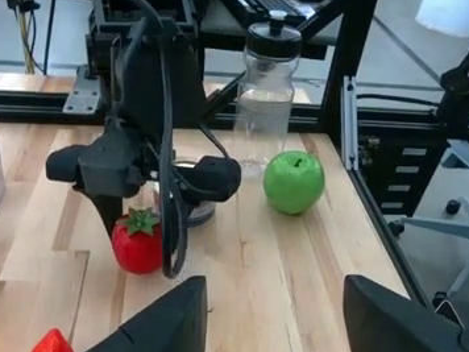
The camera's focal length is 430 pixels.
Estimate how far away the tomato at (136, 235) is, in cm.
46.4
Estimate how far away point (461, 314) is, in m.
0.407
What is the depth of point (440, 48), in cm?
401.6
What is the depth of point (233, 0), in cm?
100.3
